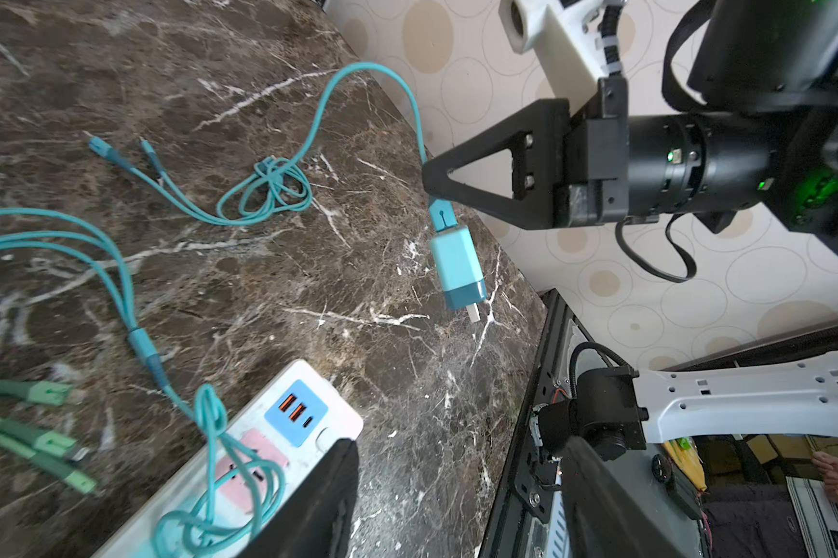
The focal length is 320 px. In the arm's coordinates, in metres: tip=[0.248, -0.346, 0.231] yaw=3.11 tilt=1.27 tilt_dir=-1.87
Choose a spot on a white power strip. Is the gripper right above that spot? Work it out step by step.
White power strip: at (305, 442)
Going straight down, the gripper lands at: (250, 513)
Error right in the image ≈ 0.014 m
Error up in the image ≈ 0.039 m
Image right, in the arm's axes = (cos(yaw), sin(yaw)) = (cos(3.11), sin(3.11)) = (-1.000, 0.032)
Image up, in the arm's axes = (-sin(yaw), cos(yaw)) = (-0.032, -1.000)
Move = error right × image right + error up × image up = 0.014 × (-1.000, 0.032) + 0.039 × (-0.032, -1.000) = (-0.015, -0.039) m
New position = tip + move = (0.248, -0.346) + (-0.015, -0.039) = (0.233, -0.385) m
Distance to move = √((-0.015)² + (-0.039)²) = 0.042 m
Lined up (within 0.02 m)? 0.042 ≥ 0.02, so no
